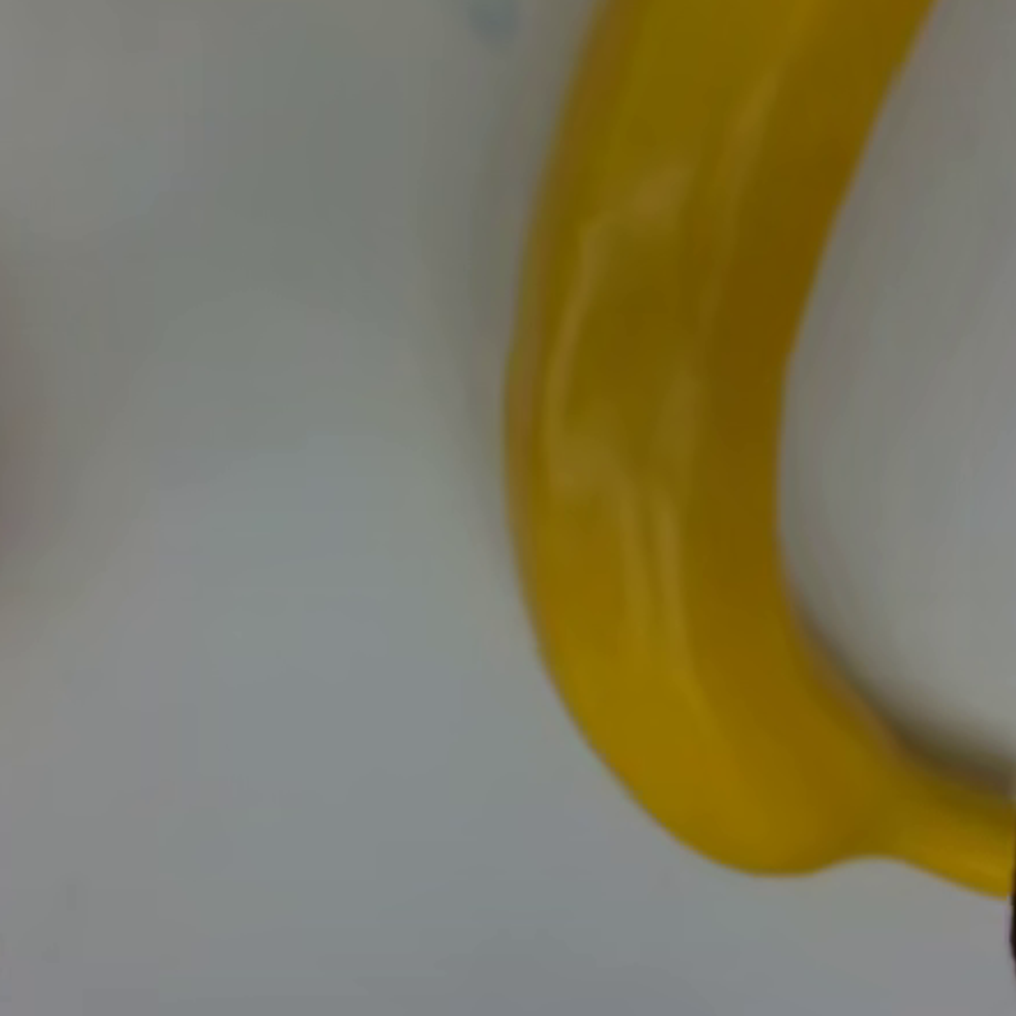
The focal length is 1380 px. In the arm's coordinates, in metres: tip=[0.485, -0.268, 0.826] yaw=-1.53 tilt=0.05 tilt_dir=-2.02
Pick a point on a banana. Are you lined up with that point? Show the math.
Banana: pixel (754, 35)
Spot straight below the gripper: (447, 424)
Gap right in the picture ≈ 0.036 m
Gap up in the picture ≈ 0.057 m
Picture right, in the arm's axes = (cos(yaw), sin(yaw)) = (cos(-1.53), sin(-1.53)) = (0.041, -0.999)
Picture up, in the arm's axes = (-sin(yaw), cos(yaw)) = (0.999, 0.041)
Move = gap right × picture right + gap up × picture up = 0.036 × (0.041, -0.999) + 0.057 × (0.999, 0.041) = (0.058, -0.034) m
Target = tip + move = (0.485, -0.268) + (0.058, -0.034) = (0.543, -0.302) m
Length of the move = √(0.058² + (-0.034)²) = 0.067 m
Lined up (within 0.02 m)? 0.067 ≥ 0.02, so no
